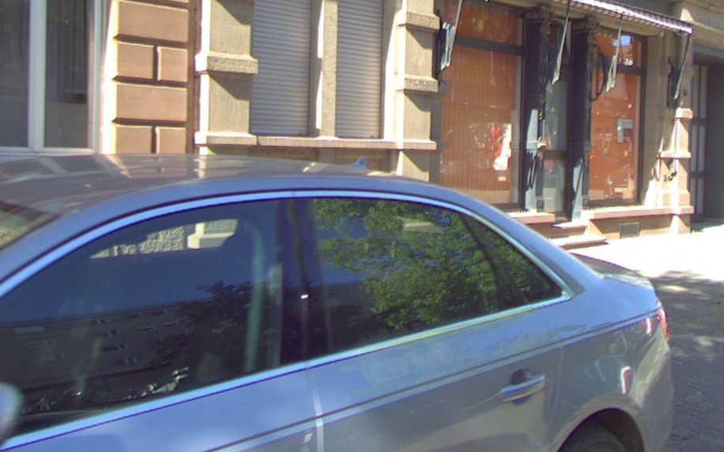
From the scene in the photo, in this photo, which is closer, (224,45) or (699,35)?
(224,45)

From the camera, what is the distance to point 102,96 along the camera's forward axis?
724cm

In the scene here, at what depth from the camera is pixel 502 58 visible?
11.8m

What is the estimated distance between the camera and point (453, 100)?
1113 centimetres

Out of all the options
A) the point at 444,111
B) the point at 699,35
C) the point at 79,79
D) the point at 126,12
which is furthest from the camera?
the point at 699,35

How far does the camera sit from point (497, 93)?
464 inches

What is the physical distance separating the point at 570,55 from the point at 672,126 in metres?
3.33

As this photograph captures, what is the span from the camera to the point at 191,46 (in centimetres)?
764

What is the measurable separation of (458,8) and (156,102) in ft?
17.6

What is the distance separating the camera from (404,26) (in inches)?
374

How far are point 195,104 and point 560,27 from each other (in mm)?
7457

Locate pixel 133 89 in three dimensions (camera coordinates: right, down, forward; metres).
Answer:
(-2.16, -1.25, 7.21)

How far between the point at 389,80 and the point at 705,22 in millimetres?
8108

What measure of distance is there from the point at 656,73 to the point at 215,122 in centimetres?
967

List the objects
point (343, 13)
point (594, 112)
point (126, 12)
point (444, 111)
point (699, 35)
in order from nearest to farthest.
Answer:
point (126, 12)
point (343, 13)
point (444, 111)
point (594, 112)
point (699, 35)

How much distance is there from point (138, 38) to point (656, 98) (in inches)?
408

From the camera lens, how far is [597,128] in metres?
13.6

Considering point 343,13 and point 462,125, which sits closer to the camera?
point 343,13

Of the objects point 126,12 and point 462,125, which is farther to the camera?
point 462,125

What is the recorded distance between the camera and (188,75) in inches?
299

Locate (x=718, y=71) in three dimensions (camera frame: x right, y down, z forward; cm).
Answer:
(767, -322, 1698)

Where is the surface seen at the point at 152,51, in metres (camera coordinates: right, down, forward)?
(-2.01, -1.62, 7.30)

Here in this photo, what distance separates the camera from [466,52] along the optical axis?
11.2 meters
